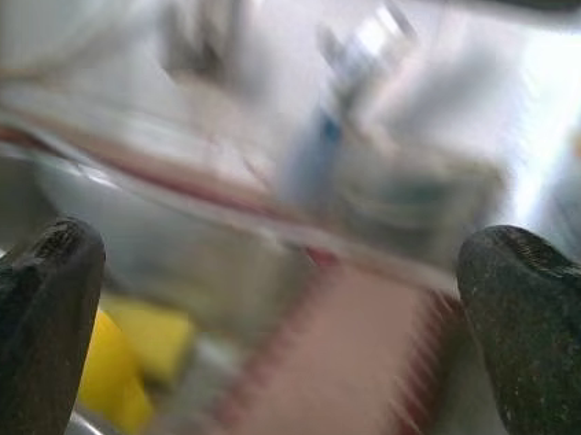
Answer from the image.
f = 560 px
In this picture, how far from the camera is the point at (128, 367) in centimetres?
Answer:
38.0
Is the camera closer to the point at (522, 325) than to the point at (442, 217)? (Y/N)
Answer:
Y
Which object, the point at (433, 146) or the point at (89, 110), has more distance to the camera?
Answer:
point at (89, 110)
